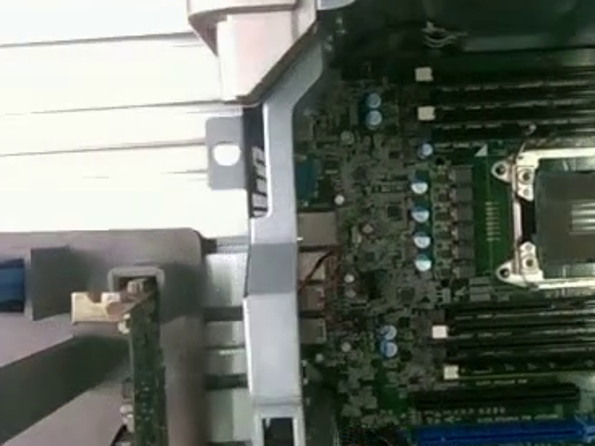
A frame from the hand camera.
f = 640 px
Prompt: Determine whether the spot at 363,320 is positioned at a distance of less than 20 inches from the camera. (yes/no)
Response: yes

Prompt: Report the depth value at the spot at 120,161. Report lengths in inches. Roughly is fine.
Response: 15 inches

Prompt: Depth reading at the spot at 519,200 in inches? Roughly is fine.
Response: 13 inches

